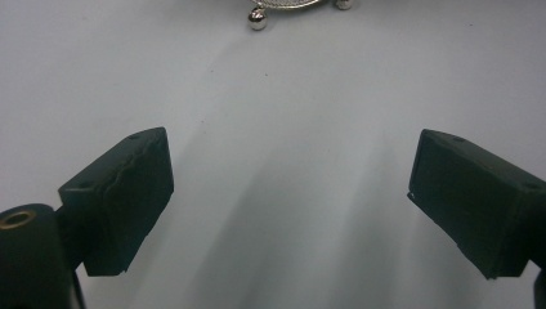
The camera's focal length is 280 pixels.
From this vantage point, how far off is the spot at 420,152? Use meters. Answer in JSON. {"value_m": 0.088}
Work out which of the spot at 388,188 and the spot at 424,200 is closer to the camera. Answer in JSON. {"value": "spot at 424,200"}
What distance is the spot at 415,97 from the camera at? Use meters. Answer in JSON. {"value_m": 0.142}
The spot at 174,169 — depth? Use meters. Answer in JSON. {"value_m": 0.136}
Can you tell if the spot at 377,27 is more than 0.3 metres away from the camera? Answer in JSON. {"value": false}
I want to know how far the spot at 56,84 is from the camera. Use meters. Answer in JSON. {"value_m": 0.173}
